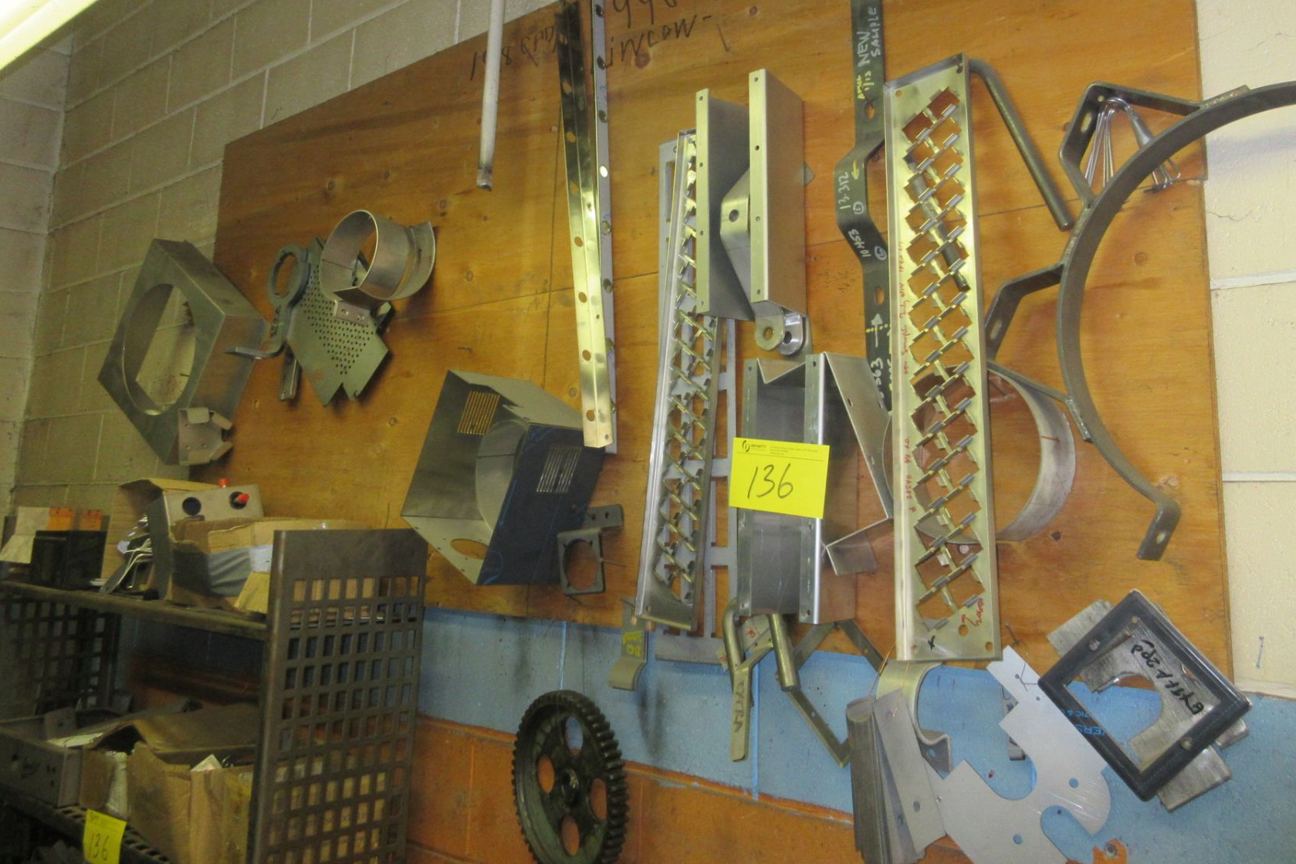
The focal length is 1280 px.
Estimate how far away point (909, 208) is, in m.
1.601
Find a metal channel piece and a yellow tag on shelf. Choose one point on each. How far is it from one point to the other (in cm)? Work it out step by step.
Metal channel piece: pixel (940, 377), depth: about 154.3 cm
Yellow tag on shelf: pixel (779, 476), depth: about 159.2 cm
Gap across the image: about 22.9 cm
Depth gap = 159.2 - 154.3 = 4.9 cm
Straight-line distance = sqrt(gap across the image^2 + depth gap^2) = sqrt(22.9^2 + 4.9^2) = 23.4 cm
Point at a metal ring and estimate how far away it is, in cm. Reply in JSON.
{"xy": [1106, 216], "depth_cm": 143.3}
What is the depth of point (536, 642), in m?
2.034
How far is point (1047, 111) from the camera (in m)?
1.600
